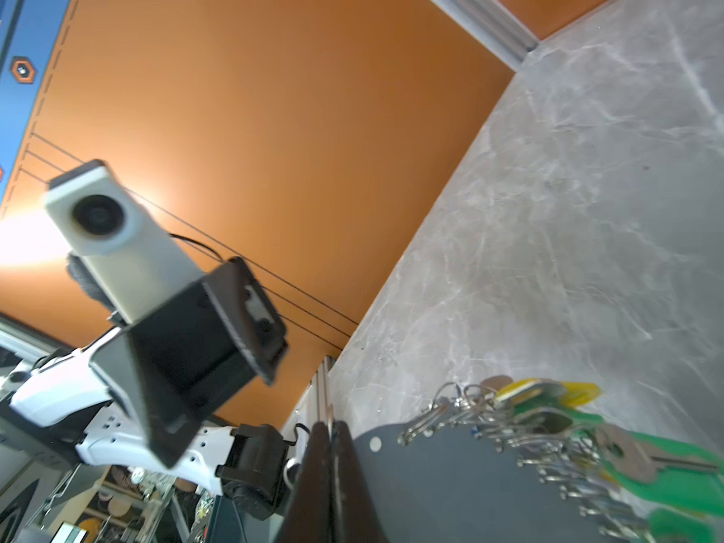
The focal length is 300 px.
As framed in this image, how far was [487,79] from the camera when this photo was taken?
634 millimetres

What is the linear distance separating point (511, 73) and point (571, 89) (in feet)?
0.92

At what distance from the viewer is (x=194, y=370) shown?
0.586 feet

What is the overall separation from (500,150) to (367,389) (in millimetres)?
405

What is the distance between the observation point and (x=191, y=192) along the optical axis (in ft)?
1.95

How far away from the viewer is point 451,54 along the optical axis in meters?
0.61

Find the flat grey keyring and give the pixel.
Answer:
(447, 469)

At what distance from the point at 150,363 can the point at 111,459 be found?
35.4cm

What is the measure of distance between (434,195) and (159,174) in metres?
0.57

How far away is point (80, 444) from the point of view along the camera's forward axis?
1.187 feet

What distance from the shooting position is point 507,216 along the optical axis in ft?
1.31

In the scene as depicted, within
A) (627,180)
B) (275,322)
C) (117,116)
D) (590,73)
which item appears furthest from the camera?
(117,116)

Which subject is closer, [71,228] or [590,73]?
[71,228]

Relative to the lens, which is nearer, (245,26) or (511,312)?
(511,312)

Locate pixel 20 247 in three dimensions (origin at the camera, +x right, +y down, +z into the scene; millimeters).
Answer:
(-718, -47, 563)

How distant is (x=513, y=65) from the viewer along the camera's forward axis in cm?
63.2

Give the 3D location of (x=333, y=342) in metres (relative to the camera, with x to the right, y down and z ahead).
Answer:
(-0.074, 0.158, 0.731)

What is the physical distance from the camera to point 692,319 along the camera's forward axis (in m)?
0.20
